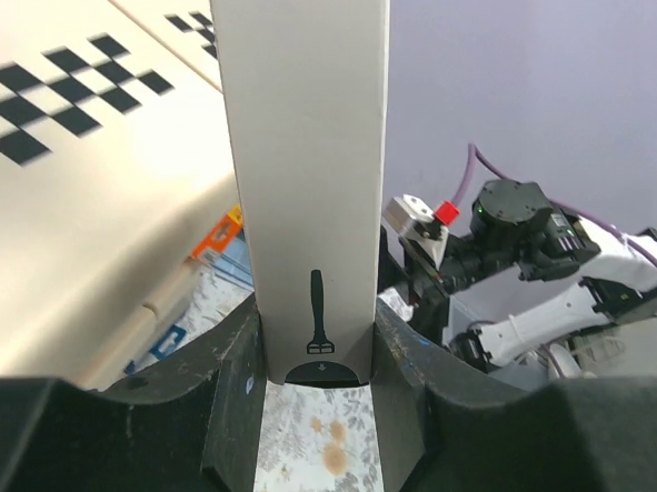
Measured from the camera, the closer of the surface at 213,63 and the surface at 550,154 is the surface at 213,63.
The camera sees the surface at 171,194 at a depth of 16 centimetres.
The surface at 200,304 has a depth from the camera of 65 centimetres.
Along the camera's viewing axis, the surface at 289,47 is 8 centimetres out.
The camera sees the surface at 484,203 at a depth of 44 centimetres.
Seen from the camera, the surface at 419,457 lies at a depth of 7 centimetres.
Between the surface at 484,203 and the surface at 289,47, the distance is 39 centimetres.
